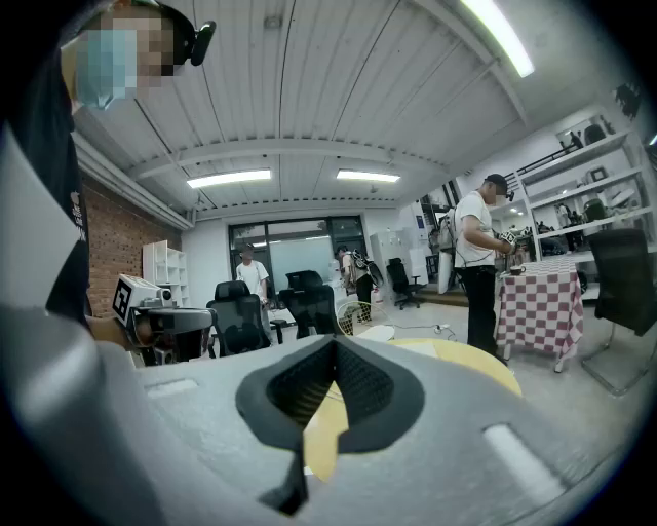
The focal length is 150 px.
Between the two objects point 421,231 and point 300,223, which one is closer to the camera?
point 300,223

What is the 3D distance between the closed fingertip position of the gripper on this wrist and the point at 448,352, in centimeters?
59.7

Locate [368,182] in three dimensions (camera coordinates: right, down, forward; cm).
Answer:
(90.3, -183.2, 350.9)

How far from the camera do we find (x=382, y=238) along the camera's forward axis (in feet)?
12.86

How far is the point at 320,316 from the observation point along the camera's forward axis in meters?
1.35

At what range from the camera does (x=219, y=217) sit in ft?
10.72

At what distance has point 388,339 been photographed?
3.774 feet

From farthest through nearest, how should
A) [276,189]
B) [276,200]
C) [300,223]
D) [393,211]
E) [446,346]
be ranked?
1. [393,211]
2. [300,223]
3. [276,200]
4. [276,189]
5. [446,346]

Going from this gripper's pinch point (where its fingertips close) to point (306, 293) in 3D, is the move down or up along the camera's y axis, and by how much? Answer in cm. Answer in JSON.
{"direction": "down", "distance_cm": 25.1}

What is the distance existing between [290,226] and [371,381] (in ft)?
14.18

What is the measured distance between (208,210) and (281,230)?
196.0 cm

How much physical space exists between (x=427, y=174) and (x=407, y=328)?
360.7 cm

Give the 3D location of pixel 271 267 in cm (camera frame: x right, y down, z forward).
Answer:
(-150.5, 25.4, 378.4)

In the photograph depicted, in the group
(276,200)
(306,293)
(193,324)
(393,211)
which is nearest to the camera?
(193,324)

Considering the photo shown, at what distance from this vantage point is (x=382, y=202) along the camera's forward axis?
15.407 feet

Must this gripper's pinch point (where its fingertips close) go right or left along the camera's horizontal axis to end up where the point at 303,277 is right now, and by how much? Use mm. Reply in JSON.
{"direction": "left", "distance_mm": 226}

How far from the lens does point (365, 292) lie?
278.8cm

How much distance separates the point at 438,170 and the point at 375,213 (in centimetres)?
219.2

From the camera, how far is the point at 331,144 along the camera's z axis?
2069mm

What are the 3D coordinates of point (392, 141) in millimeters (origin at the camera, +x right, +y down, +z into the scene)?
(1051, -1981, 2177)

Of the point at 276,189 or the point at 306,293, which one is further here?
the point at 276,189

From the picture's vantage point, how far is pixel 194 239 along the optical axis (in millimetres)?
3043

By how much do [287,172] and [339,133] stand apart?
3.981 feet

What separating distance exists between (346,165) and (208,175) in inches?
93.42

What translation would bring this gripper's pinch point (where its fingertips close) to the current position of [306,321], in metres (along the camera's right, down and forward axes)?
(-0.220, 0.536, 1.264)

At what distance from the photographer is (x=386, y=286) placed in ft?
12.35
